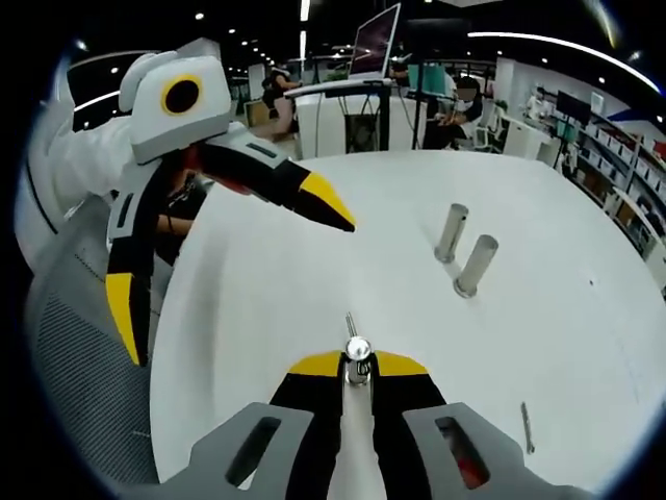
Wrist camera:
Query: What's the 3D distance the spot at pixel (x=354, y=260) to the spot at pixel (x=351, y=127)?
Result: About 1875 millimeters
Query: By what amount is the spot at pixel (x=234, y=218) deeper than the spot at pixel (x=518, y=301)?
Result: About 122 millimeters
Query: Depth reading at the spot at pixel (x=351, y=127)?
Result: About 1725 millimeters
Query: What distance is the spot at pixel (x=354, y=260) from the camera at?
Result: About 232 millimeters
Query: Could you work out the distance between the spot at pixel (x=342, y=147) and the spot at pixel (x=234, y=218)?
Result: About 1713 millimeters
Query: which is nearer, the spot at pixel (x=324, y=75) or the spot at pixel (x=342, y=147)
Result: The spot at pixel (x=342, y=147)
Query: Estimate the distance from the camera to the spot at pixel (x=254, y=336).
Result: About 171 millimeters
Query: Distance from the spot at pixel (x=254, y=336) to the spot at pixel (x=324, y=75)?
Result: About 5020 millimeters
